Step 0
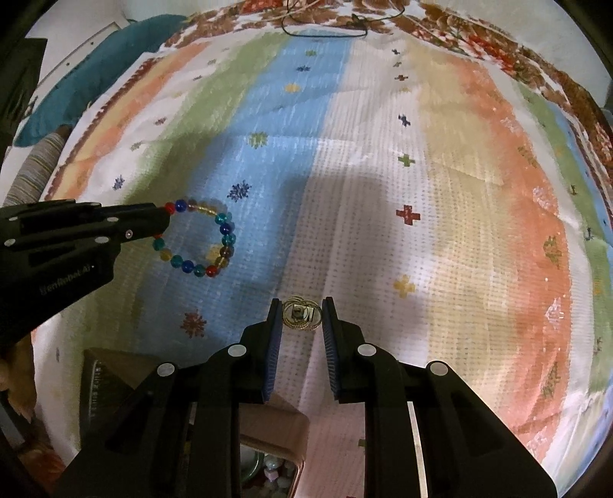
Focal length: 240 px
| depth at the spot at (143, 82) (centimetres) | 34.6 |
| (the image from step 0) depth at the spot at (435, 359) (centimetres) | 12.9 |
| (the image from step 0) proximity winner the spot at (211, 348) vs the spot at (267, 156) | spot at (211, 348) |
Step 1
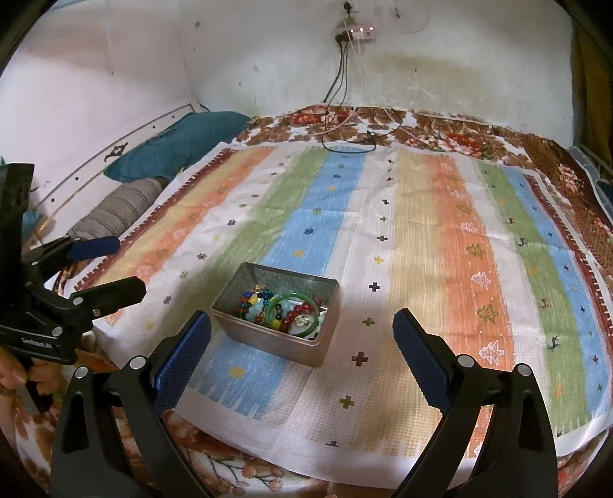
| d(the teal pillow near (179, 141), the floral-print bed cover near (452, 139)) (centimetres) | 108.1 |
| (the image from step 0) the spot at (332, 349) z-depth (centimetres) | 8.4 |
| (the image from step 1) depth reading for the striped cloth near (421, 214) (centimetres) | 44.7 |
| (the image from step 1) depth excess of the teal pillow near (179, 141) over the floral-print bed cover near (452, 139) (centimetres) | 11.0 |
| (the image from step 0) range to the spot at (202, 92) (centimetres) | 27.0 |
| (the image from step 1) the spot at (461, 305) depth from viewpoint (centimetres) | 29.0 |
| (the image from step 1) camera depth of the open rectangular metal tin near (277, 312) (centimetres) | 32.4 |
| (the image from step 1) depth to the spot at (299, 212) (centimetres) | 51.1 |
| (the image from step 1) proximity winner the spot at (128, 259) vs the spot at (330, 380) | spot at (330, 380) |
